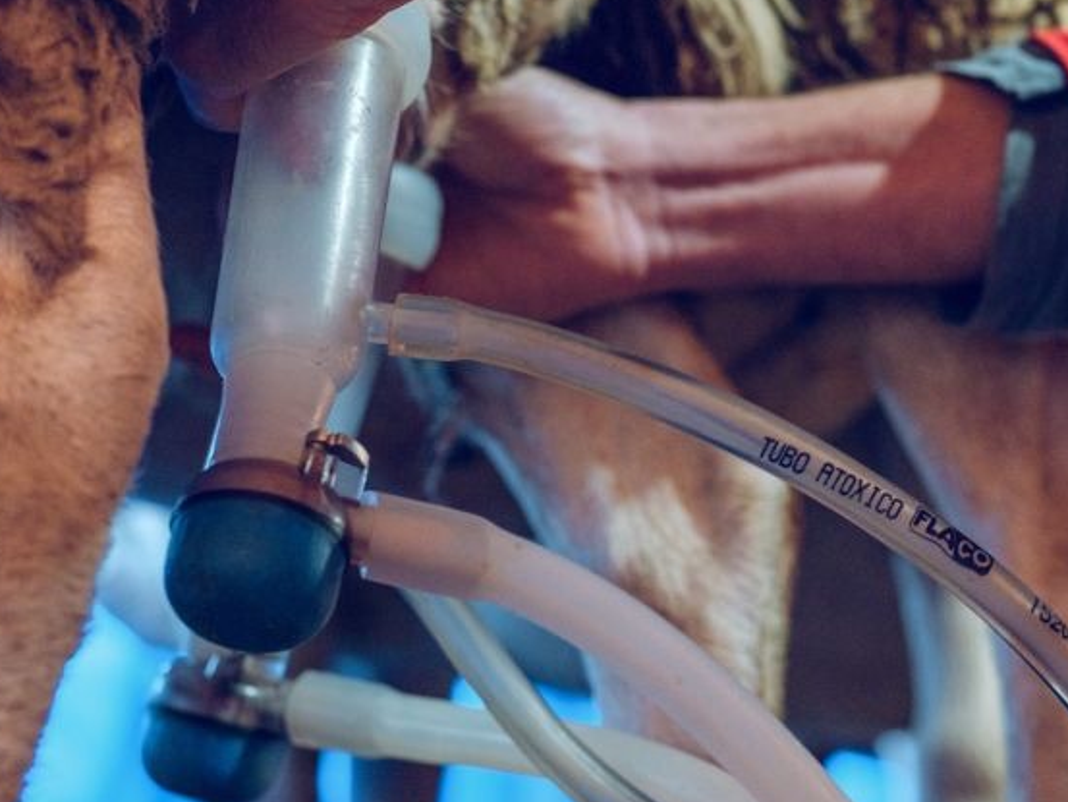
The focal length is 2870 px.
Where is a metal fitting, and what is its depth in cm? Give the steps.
Position in the image: (224, 690)
Edge pixels: (157, 685), (284, 696)
Size in pixels = √((284 − 157)² + (696 − 685)²) = 127 px
Actual size ≈ 3.7 cm
Distance = focal length × actual size ÷ size in pixels = 2870 × 3.7 ÷ 127 = 83.6 cm
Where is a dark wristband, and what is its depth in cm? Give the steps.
Position in the image: (1045, 209)
Edge pixels: (1032, 45), (1055, 333)
Size in pixels = √((1055 − 1032)² + (333 − 45)²) = 289 px
Actual size ≈ 9.1 cm
Distance = focal length × actual size ÷ size in pixels = 2870 × 9.1 ÷ 289 = 90.4 cm
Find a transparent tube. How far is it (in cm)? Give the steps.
Position in the image: (306, 236)
Edge pixels: (252, 455), (393, 14)
Size in pixels = √((393 − 252)² + (455 − 14)²) = 463 px
Actual size ≈ 11.5 cm
Distance = focal length × actual size ÷ size in pixels = 2870 × 11.5 ÷ 463 = 71.3 cm
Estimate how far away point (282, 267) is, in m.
0.709
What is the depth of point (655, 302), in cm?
97.5
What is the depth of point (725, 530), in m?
0.974
